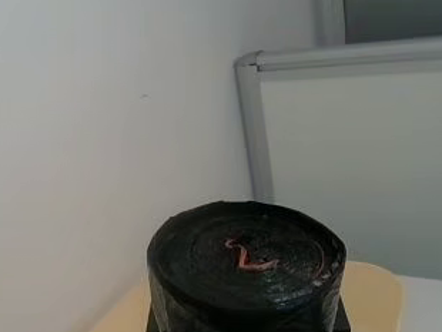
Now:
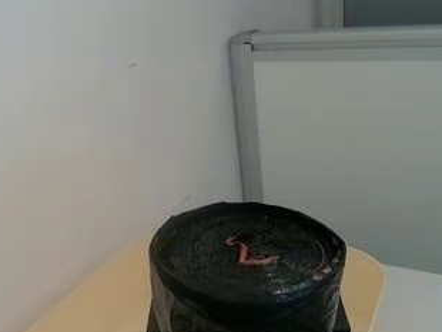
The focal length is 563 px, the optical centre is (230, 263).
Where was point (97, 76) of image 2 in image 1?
[111, 110]
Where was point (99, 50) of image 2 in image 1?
[112, 86]
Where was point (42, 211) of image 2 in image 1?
[65, 245]
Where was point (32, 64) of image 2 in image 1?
[49, 106]
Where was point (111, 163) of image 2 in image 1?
[129, 192]
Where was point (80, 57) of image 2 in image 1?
[94, 94]
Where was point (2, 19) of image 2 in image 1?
[20, 65]
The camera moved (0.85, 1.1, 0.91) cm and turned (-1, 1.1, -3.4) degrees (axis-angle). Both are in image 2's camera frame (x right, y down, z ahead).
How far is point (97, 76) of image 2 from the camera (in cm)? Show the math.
Match in image 1: (111, 110)
Lens distortion: small
Corrected for the turn = (111, 110) rotated by (1, -1.1, 3.4) degrees = (109, 92)
Shift in y = 92 - 76 = 16 px
Pixels from centre = 92 - 263 = -171 px
Depth = (focal length * move down - pixels from centre * move ahead) / shift = (563 * 1.1 - (-171) * 0.91) / 16 = (619.3 - (-155.61)) / 16 = 774.91 / 16 = 48.4 cm
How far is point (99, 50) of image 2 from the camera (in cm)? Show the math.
Match in image 1: (112, 86)
Lens distortion: small
Corrected for the turn = (112, 86) rotated by (1, -1.1, 3.4) degrees = (111, 67)
Shift in y = 67 - 50 = 17 px
Pixels from centre = 67 - 263 = -196 px
Depth = (focal length * move down - pixels from centre * move ahead) / shift = (563 * 1.1 - (-196) * 0.91) / 17 = (619.3 - (-178.36)) / 17 = 797.66 / 17 = 46.9 cm
